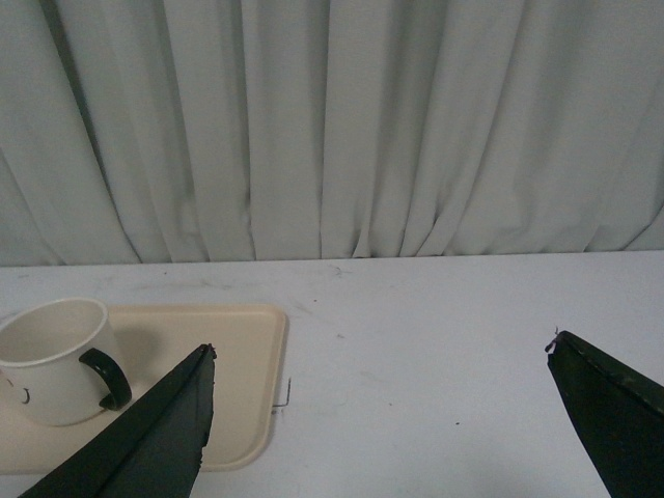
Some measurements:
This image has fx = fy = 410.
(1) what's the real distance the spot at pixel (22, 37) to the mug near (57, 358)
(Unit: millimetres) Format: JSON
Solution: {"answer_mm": 352}
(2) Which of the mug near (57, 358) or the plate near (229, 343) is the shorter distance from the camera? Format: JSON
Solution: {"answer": "mug"}
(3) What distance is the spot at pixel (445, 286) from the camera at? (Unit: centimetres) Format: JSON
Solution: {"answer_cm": 57.5}
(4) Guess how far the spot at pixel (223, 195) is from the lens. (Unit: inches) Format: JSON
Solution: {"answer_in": 21.7}
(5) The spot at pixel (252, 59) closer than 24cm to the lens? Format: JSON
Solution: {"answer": false}
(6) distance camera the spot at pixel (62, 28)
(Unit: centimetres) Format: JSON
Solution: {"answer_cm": 45.5}
